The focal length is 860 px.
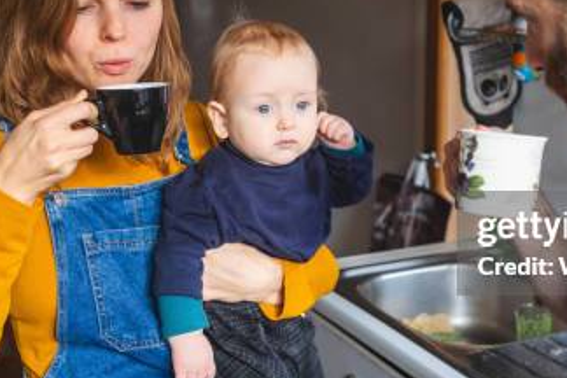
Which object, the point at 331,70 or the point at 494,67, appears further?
the point at 331,70

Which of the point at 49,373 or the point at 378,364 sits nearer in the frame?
the point at 49,373

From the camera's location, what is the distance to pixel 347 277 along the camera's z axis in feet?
7.08

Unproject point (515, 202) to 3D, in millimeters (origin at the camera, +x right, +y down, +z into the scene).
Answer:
(328, 19, 1201)

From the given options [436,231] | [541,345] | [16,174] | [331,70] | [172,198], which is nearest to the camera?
[16,174]

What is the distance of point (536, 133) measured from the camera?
2.05 m

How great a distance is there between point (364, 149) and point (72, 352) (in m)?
0.52

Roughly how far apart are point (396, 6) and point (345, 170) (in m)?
1.98

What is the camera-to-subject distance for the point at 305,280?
1297mm

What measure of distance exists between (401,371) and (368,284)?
0.40m

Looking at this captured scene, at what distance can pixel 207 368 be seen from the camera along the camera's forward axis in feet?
3.85

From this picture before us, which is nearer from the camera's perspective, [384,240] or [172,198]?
[172,198]

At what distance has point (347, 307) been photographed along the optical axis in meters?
1.97

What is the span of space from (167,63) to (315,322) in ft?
3.36

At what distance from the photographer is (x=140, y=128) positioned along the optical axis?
1.02 meters

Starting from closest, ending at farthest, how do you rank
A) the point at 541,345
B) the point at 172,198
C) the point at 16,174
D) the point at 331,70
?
the point at 16,174
the point at 172,198
the point at 541,345
the point at 331,70

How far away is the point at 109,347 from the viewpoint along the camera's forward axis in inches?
45.3

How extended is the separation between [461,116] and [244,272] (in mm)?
1859

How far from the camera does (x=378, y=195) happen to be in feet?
9.45

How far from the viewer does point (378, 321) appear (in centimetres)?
189

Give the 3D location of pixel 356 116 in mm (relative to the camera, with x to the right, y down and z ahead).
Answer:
(302, -301, 3557)

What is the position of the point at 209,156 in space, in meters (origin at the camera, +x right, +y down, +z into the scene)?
(-0.11, -0.05, 1.24)

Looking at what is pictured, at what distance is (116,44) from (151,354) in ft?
1.34
